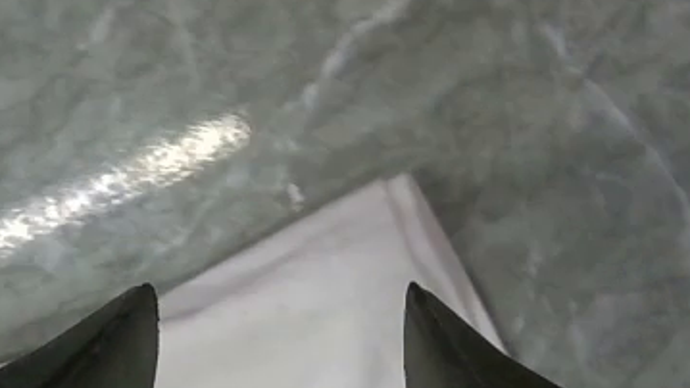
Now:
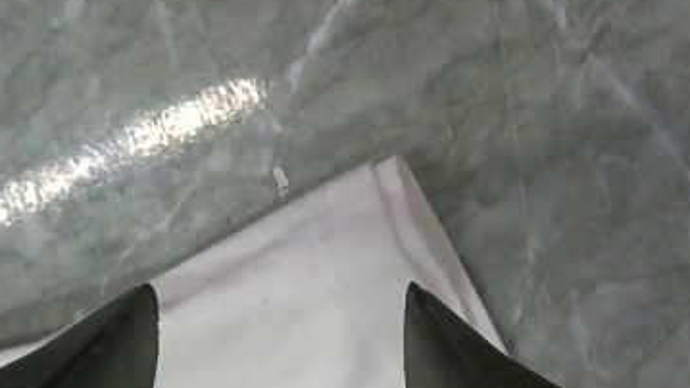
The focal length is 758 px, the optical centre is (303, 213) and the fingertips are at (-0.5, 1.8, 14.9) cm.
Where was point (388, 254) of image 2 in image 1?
[399, 265]
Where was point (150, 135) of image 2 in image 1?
[170, 153]
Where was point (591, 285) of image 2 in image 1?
[589, 296]
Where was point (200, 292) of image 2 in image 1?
[217, 303]
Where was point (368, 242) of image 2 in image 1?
[379, 254]
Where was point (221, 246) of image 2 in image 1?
[237, 259]
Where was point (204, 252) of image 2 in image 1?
[221, 265]
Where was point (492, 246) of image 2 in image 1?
[496, 260]
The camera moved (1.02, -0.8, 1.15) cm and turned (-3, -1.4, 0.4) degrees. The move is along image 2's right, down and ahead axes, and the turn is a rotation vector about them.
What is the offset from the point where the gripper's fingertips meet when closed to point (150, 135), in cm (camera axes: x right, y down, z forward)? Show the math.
Match in image 1: (170, 153)
Lens distortion: small
With the camera's turn undone = (170, 153) rotated by (3, 1.4, -0.4) degrees = (188, 114)
Parallax in x = 188 - 150 = 38 px
Pixels from centre = 188 - 303 = -115 px
Depth = (focal length · move right - pixels from centre · move ahead) / parallax = (758 · 1.02 - (-115) · 1.15) / 38 = (773.16 - (-132.25)) / 38 = 905.41 / 38 = 23.8 cm
Right of the camera = (x - centre x) · depth / focal length = (150 - 303) · 23.8 / 758 = -4.8 cm
Down from the camera = (y - centre y) · depth / focal length = (135 - 213) · 23.8 / 758 = -2.4 cm
From the fingertips = (right, down, depth) - fingertips = (-4.8, -2.4, 23.8) - (-0.5, 1.8, 14.9) = (-4.3, -4.2, 8.9) cm
Would closing now pinch that exact spot? no
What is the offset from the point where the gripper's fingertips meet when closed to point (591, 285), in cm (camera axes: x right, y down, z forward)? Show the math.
Match in image 1: (589, 296)
Lens distortion: small
With the camera's turn undone = (589, 296) rotated by (3, 1.4, -0.4) degrees = (610, 255)
Parallax in y = 255 - 285 = -30 px
Pixels from centre = 255 - 213 = 42 px
Depth = (focal length · move down - pixels from centre · move ahead) / parallax = (758 · (-0.8) - 42 · 1.15) / (-30) = (-606.4 - 48.3) / (-30) = -654.7 / (-30) = 21.8 cm
Right of the camera = (x - centre x) · depth / focal length = (591 - 303) · 21.8 / 758 = 8.3 cm
Down from the camera = (y - centre y) · depth / focal length = (285 - 213) · 21.8 / 758 = 2.1 cm
From the fingertips = (right, down, depth) - fingertips = (8.3, 2.1, 21.8) - (-0.5, 1.8, 14.9) = (8.8, 0.3, 6.9) cm
Would closing now pinch that exact spot? no
